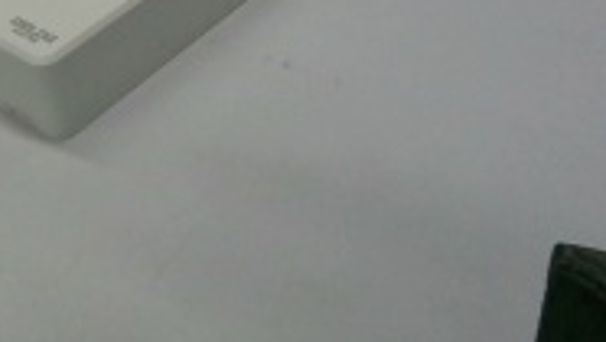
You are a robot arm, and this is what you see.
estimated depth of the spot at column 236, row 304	0.14 m.
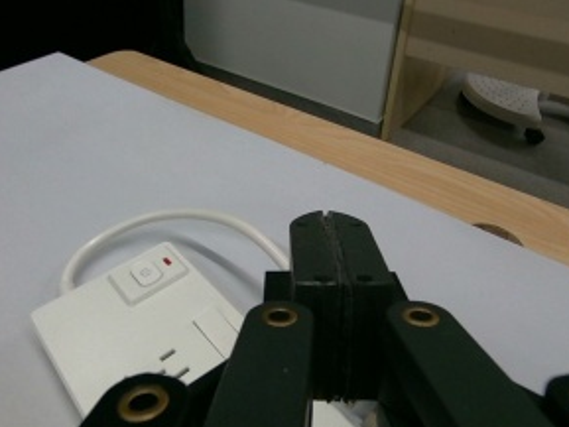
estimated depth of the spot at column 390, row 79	1.43 m.
